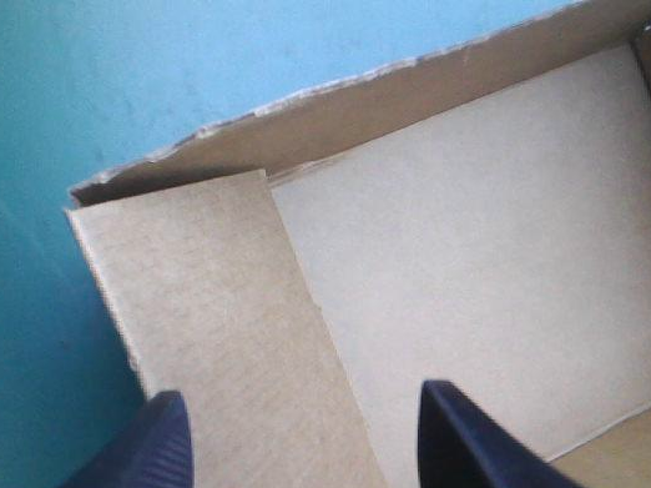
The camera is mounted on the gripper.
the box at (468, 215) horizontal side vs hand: Right
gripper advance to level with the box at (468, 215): 18.2 cm
